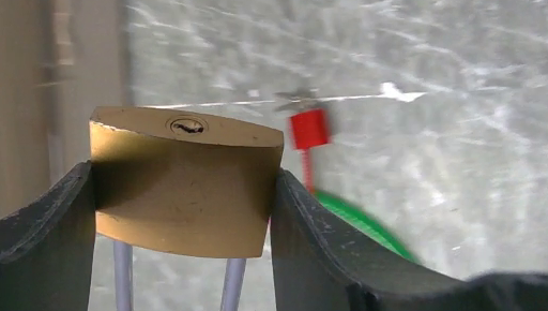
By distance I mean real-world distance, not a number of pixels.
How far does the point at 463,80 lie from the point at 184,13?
0.272m

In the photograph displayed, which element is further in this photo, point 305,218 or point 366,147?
point 366,147

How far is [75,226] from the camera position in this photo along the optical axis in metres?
0.105

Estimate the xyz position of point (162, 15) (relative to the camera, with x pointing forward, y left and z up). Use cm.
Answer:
(48.2, 12.1, 15.1)

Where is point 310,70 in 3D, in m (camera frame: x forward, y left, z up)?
(0.425, -0.032, 0.078)

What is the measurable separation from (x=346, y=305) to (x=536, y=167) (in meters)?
0.346

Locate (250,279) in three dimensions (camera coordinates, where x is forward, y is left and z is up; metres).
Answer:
(0.480, 0.025, -0.125)

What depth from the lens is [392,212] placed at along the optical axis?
414mm

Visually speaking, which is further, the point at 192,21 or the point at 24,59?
the point at 192,21

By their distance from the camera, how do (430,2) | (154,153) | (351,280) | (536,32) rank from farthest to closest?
1. (430,2)
2. (536,32)
3. (154,153)
4. (351,280)

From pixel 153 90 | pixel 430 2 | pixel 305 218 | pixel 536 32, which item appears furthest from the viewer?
pixel 153 90

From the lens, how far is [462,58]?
0.375m

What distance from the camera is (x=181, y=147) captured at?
0.126 metres

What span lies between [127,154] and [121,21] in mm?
421

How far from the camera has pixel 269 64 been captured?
1.443 feet

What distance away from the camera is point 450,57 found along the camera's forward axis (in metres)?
0.378

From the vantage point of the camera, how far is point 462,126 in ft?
1.253

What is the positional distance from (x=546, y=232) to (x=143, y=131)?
0.344m

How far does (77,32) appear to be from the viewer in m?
0.427

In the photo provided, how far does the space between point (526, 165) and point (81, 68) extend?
0.393 metres

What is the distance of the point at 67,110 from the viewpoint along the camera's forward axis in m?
0.423

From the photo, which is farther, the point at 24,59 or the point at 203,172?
the point at 24,59
